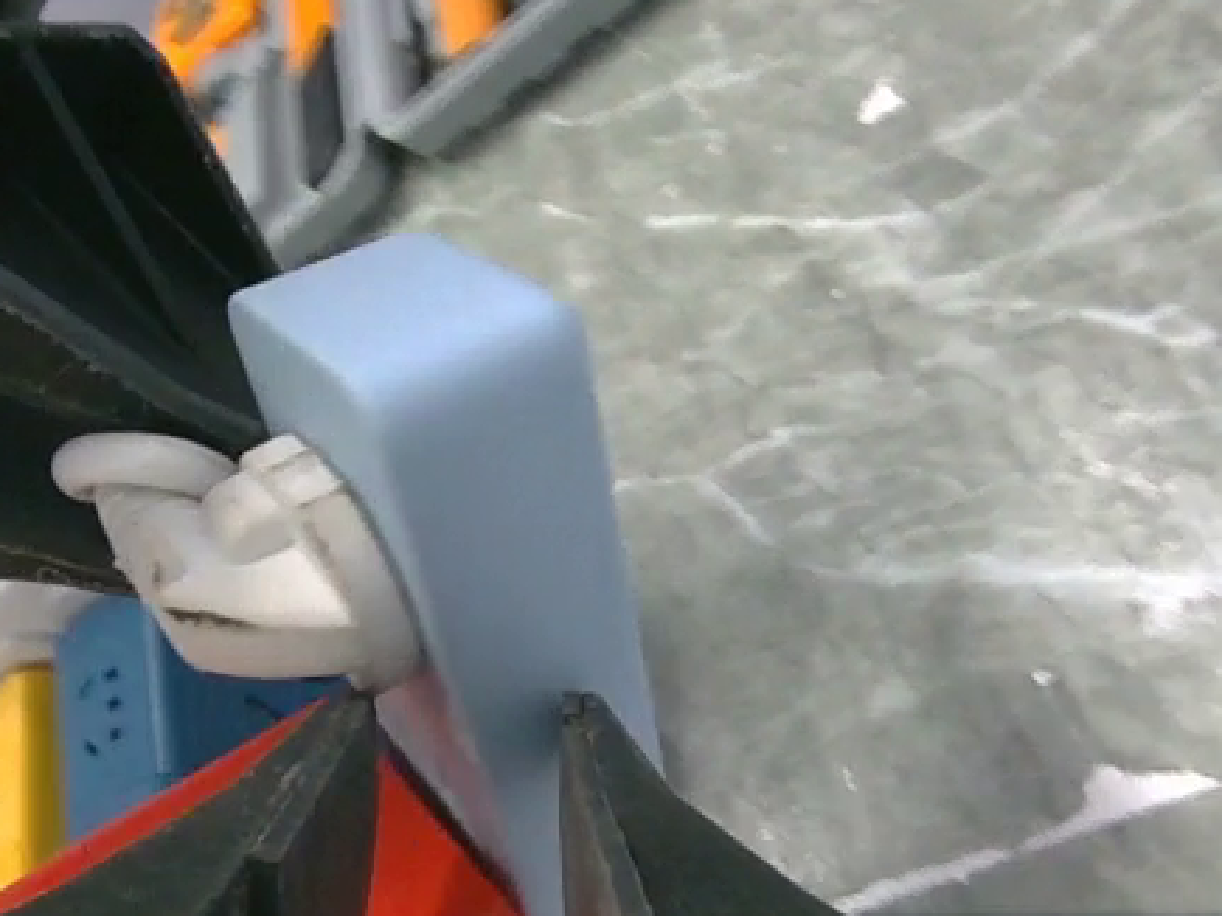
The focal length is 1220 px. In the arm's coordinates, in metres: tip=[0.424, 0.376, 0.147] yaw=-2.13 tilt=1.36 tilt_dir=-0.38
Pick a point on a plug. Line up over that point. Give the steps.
Plug: pixel (237, 557)
Going straight down, the gripper lands at: (461, 717)
Gap right in the image ~ -0.010 m
Gap up in the image ~ 0.015 m
Image right, in the arm's axes = (cos(yaw), sin(yaw)) = (cos(-2.13), sin(-2.13)) = (-0.531, -0.848)
Image up, in the arm's axes = (-sin(yaw), cos(yaw)) = (0.848, -0.531)
Move = gap right * image right + gap up * image up = -0.010 * (-0.531, -0.848) + 0.015 * (0.848, -0.531) = (0.018, 0.001) m
New position = tip + move = (0.424, 0.376) + (0.018, 0.001) = (0.442, 0.377) m
Distance to move = sqrt(0.018**2 + 0.001**2) = 0.018 m
Lined up before the move (within 0.02 m)? 0.018 < 0.02, so yes
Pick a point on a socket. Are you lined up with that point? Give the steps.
Socket: pixel (476, 431)
Going straight down, the gripper lands at: (461, 717)
Gap right in the image ~ 0.024 m
Gap up in the image ~ 0.021 m
Image right, in the arm's axes = (cos(yaw), sin(yaw)) = (cos(-2.13), sin(-2.13)) = (-0.531, -0.848)
Image up, in the arm's axes = (-sin(yaw), cos(yaw)) = (0.848, -0.531)
Move = gap right * image right + gap up * image up = 0.024 * (-0.531, -0.848) + 0.021 * (0.848, -0.531) = (0.005, -0.032) m
New position = tip + move = (0.424, 0.376) + (0.005, -0.032) = (0.429, 0.344) m
Distance to move = sqrt(0.005**2 + (-0.032)**2) = 0.032 m
Lined up (within 0.02 m)? 0.032 >= 0.02, so no
